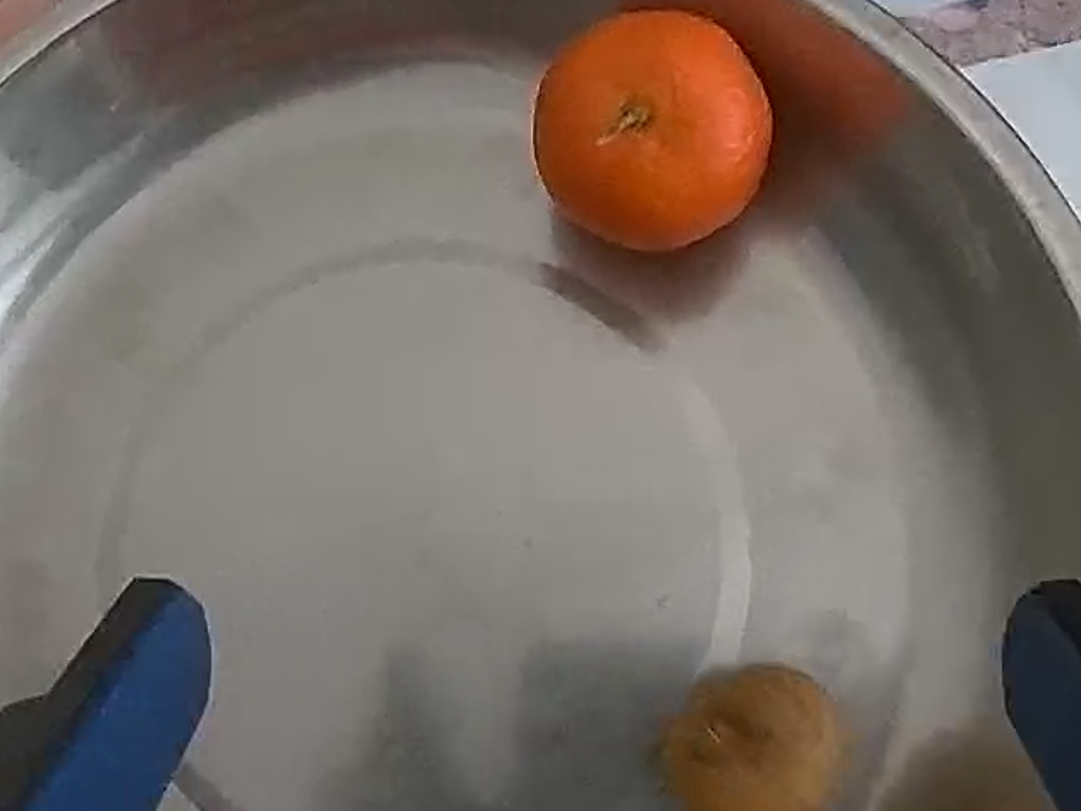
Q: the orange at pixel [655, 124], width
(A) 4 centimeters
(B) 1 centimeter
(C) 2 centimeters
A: (A)
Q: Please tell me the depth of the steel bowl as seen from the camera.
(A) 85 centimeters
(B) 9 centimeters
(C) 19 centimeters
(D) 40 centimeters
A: (C)
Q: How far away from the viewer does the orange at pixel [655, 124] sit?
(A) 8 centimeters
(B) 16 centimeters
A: (B)
